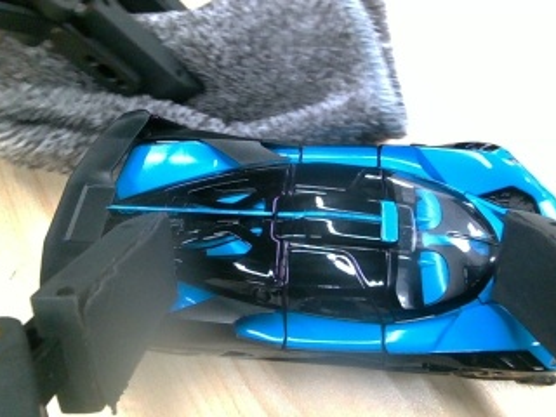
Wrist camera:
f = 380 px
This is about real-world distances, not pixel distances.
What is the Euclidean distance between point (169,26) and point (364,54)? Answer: 6.2 centimeters.
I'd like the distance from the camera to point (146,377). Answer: 11.5 centimeters.
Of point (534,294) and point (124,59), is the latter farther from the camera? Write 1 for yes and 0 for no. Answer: 1
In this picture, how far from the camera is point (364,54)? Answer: 11.6 centimeters.
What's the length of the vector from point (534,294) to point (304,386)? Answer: 6.7 centimeters.
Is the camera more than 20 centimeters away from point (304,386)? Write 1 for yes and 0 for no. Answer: 0
